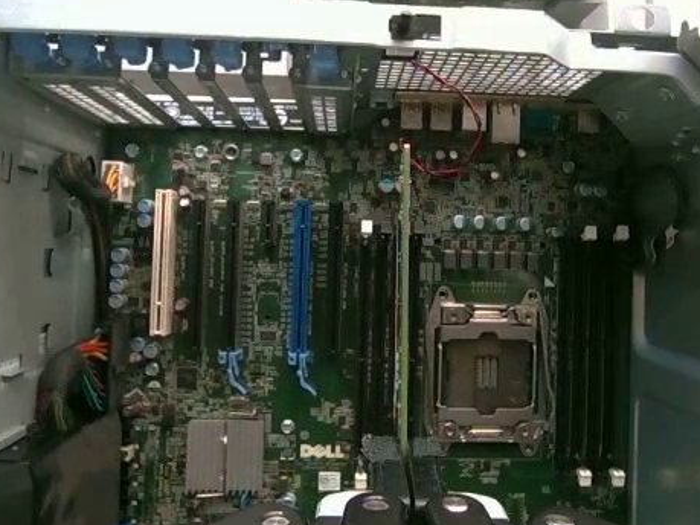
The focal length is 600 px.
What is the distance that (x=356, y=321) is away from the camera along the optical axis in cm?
37.1

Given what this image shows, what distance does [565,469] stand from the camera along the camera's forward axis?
1.212 ft

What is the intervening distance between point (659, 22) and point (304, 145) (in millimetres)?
207

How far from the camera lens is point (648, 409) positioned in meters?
0.354

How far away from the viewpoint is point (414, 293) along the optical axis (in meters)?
0.371

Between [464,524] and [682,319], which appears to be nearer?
[464,524]

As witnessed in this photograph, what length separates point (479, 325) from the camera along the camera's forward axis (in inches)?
14.36

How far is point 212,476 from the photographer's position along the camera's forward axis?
1.190 ft

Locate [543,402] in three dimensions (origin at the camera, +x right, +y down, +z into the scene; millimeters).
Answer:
(120, 86, 371)

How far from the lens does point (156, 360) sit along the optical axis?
0.370 metres

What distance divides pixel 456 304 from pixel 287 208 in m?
0.119

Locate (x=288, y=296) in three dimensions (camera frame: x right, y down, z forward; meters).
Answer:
(-0.037, 0.021, 0.370)

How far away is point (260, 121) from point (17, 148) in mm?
122

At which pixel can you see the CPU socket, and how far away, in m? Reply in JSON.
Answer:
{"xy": [491, 368], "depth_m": 0.371}

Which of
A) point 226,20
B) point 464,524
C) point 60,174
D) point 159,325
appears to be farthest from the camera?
point 159,325

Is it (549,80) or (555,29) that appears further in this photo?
(549,80)

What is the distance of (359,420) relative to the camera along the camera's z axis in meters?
0.369

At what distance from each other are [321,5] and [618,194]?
0.244 m

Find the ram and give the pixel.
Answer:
(406, 302)
